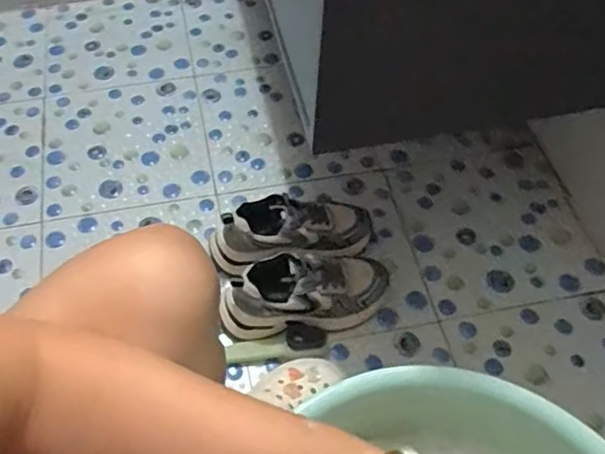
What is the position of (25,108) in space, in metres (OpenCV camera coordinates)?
(-0.538, -0.231, 1.116)

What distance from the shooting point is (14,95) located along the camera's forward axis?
1136mm

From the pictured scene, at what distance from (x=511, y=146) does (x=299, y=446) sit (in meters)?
0.932

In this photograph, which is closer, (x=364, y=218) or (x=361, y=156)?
(x=364, y=218)

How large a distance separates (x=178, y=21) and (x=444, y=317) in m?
0.849

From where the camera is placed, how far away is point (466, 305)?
938 mm

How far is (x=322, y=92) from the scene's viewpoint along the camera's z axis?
0.623 metres

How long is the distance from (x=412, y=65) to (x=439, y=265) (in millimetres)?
429

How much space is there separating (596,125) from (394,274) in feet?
1.558

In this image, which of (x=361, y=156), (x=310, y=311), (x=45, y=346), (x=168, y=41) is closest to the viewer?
(x=45, y=346)

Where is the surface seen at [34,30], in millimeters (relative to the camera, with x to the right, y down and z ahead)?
(-567, -415, 1209)

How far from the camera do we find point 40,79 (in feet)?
3.827

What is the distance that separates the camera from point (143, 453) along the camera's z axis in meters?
0.297

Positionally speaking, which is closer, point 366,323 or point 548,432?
point 548,432

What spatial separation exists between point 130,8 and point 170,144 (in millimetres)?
432

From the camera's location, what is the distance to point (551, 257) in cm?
98.6

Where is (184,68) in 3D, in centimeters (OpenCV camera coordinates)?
(-24.5, -32.8, 120.9)

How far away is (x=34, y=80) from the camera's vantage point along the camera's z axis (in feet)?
3.816

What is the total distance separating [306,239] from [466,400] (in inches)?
17.87

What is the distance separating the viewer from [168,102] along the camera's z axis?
1.143 metres

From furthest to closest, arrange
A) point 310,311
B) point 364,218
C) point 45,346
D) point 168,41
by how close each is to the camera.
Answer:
point 168,41 → point 364,218 → point 310,311 → point 45,346

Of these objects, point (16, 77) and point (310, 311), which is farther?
point (16, 77)

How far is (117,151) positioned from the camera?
3.481ft
